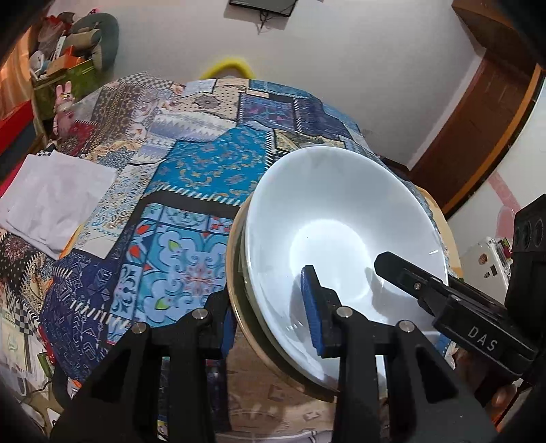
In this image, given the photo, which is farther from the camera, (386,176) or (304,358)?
(386,176)

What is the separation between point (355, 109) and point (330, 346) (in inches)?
74.72

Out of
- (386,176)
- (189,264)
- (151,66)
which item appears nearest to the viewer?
(386,176)

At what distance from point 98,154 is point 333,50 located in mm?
1544

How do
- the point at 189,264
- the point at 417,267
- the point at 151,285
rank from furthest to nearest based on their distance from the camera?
the point at 189,264, the point at 151,285, the point at 417,267

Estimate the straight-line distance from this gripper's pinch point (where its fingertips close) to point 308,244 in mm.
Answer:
32

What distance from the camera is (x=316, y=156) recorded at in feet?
0.43

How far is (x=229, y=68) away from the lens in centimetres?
113.3

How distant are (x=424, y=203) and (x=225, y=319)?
1.826ft

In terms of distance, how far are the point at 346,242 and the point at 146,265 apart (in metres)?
0.21

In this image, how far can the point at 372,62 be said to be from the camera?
1153 mm

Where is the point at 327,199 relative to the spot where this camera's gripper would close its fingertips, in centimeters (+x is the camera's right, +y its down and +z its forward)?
(4.0, -5.0, 1.9)

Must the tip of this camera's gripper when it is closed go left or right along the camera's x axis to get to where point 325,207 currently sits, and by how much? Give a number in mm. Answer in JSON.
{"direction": "right", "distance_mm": 38}

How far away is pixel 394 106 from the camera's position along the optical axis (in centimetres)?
148.6

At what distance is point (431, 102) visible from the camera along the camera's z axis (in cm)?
141.0

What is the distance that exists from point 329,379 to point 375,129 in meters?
2.12

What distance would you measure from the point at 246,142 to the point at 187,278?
0.32 m

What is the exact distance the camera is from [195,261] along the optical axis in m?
0.23

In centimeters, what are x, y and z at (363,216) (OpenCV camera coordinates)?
(7.2, -0.3, 15.7)

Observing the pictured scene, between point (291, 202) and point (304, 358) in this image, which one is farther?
point (291, 202)

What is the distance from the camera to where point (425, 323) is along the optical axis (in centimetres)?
10.3

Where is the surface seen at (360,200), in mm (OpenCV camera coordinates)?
(67, -16, 153)

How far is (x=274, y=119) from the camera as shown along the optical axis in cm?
56.2

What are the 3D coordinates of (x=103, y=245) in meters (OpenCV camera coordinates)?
(-0.224, 0.033, 0.207)

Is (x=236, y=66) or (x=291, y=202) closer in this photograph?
(x=291, y=202)

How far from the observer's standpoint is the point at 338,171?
14.2 cm

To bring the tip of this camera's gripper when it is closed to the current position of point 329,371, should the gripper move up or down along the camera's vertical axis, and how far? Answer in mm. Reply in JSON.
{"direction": "down", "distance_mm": 32}
